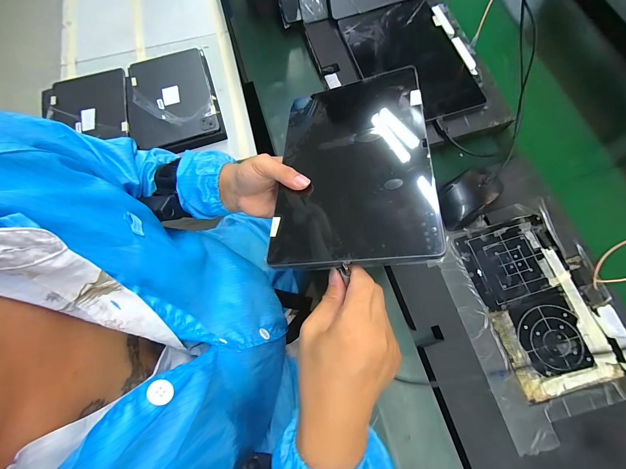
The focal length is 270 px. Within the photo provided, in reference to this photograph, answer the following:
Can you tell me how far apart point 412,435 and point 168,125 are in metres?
0.69

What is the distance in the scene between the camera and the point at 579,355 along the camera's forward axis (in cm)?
32.4

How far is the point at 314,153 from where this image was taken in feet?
1.06

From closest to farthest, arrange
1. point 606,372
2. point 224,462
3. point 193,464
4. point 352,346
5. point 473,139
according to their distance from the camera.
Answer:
point 352,346
point 193,464
point 224,462
point 606,372
point 473,139

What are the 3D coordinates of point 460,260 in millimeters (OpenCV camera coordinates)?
(203, 36, 366)

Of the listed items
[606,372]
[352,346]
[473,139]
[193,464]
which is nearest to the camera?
[352,346]

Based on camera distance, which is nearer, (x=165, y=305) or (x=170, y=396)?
(x=170, y=396)

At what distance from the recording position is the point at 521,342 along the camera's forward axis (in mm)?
333

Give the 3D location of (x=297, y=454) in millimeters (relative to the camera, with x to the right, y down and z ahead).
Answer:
(-12, 176, 214)

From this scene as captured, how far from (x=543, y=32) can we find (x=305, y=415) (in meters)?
0.95

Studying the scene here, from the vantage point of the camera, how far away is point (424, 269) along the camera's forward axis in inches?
14.40

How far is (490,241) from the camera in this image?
0.37m

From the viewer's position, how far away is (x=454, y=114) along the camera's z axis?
421 millimetres

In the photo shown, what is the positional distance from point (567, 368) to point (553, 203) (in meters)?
0.22

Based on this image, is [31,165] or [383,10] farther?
[383,10]

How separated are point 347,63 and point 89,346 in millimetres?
526

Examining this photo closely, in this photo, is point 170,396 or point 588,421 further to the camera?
point 588,421

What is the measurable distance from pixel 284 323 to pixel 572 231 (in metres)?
0.44

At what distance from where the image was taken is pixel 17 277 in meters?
0.17

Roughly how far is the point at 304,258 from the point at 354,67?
39.9 cm

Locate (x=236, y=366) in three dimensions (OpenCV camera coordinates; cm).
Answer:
(-9.5, 16.5, 33.4)

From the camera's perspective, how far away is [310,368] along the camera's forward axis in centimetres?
22.0

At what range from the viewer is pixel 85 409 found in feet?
0.61
